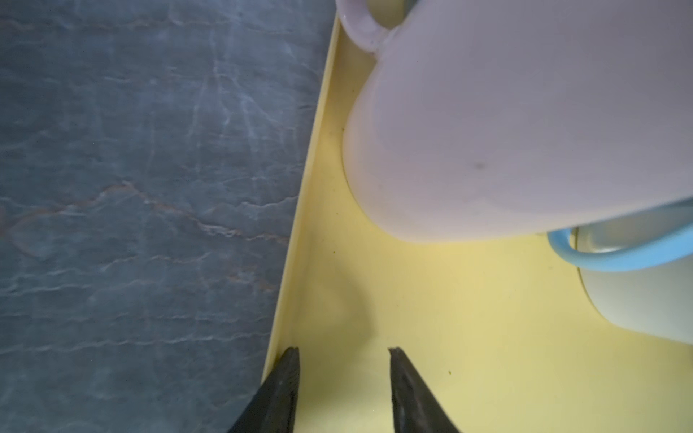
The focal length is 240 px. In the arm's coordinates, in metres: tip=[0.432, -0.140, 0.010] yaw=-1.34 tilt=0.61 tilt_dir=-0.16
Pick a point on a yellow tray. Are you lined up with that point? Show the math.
Yellow tray: pixel (523, 363)
Where the gripper would land if lowered vertically: (335, 348)
Gap right in the picture ≈ 0.101 m
Gap up in the picture ≈ -0.017 m
Picture right, in the arm's axes = (cos(yaw), sin(yaw)) = (cos(-1.34), sin(-1.34)) = (0.229, -0.973)
Picture up, in the arm's axes = (-sin(yaw), cos(yaw)) = (0.973, 0.229)
Move = gap right × picture right + gap up × picture up = 0.101 × (0.229, -0.973) + (-0.017) × (0.973, 0.229) = (0.007, -0.102) m
Target = tip + move = (0.432, -0.140) + (0.007, -0.102) = (0.439, -0.242) m
Distance to move = √(0.007² + (-0.102)²) = 0.102 m
Lined up (within 0.02 m)? 0.102 ≥ 0.02, so no
